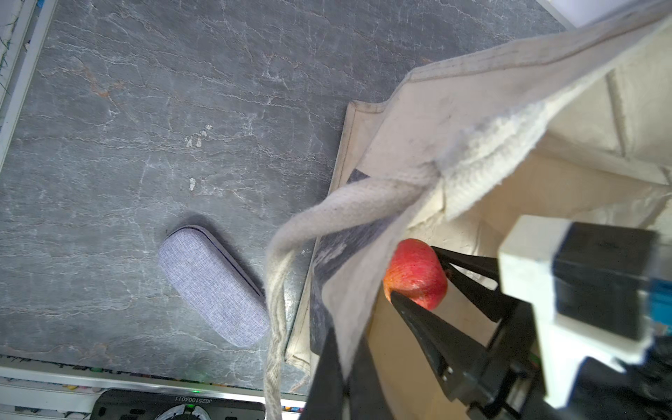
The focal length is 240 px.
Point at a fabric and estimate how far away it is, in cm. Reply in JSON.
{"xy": [211, 282], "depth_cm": 27.6}
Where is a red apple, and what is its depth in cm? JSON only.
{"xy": [414, 276], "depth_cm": 19.7}
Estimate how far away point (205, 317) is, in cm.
28.3
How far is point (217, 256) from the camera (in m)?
0.275
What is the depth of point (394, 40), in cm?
34.6
